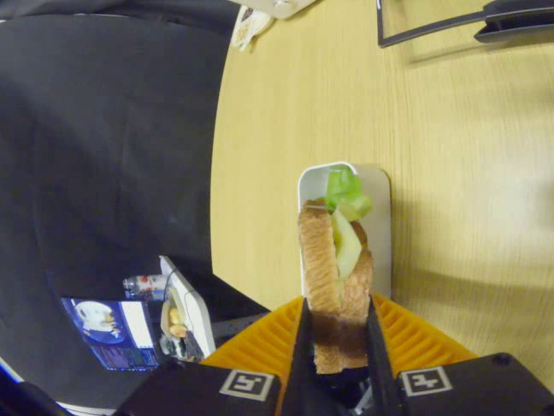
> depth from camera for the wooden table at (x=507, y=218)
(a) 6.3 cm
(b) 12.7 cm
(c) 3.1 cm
b
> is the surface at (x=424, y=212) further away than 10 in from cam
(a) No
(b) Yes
a
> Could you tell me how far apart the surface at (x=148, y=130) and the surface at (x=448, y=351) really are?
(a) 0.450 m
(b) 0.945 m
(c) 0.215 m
b
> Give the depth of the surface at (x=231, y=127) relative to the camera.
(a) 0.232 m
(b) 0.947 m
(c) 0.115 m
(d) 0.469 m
d
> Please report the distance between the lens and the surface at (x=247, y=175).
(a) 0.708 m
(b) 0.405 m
b
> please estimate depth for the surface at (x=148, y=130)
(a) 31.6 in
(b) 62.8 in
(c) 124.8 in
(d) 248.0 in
a
